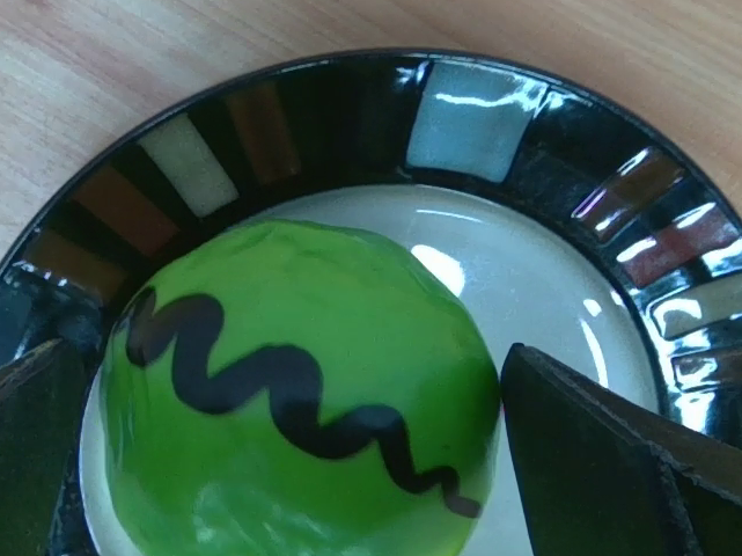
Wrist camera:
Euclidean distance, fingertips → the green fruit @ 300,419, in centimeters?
3.4

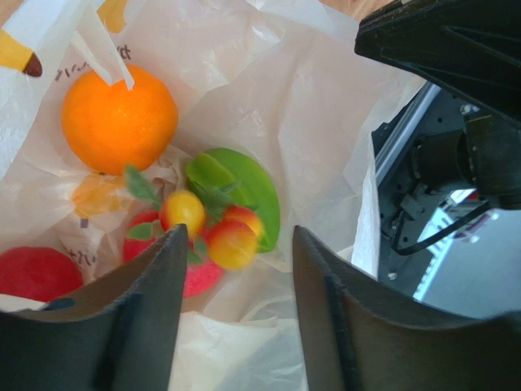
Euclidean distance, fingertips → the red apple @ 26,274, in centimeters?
15.9

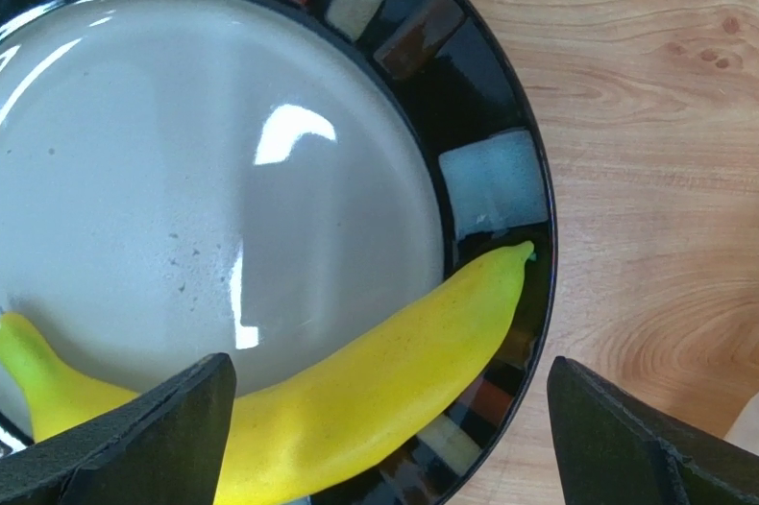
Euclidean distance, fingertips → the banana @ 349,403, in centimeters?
3.3

